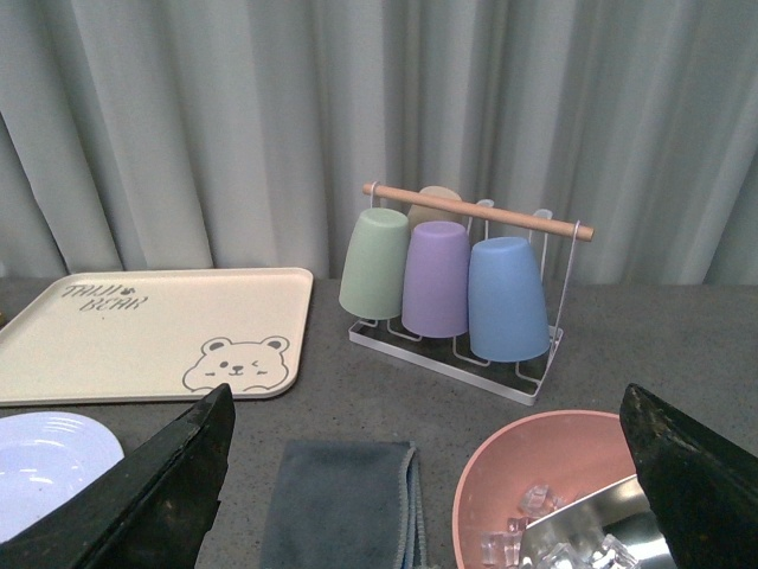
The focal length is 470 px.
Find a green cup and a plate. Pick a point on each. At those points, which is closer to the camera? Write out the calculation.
Green cup: pixel (377, 249), depth ≈ 48.8 cm
Plate: pixel (56, 453), depth ≈ 42.0 cm
Compare the depths: 42.0 < 48.8
Closer: plate
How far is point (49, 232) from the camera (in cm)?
70.3
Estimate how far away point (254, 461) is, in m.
0.43
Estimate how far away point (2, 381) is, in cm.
53.0
